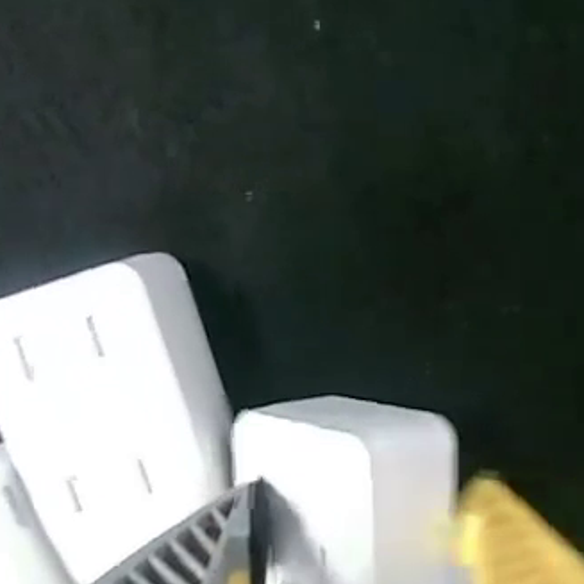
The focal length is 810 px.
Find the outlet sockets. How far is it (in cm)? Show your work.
Location: (88, 395)
Opposite edges: (11, 452), (218, 378)
Size in pixels = √((218 - 11)² + (452 - 378)²) = 220 px
Actual size ≈ 3.4 cm
Depth = focal length × actual size / size in pixels = 810 × 3.4 / 220 = 12.5 cm
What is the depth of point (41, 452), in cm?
12.7
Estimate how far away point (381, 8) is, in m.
0.113
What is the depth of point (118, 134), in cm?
12.3
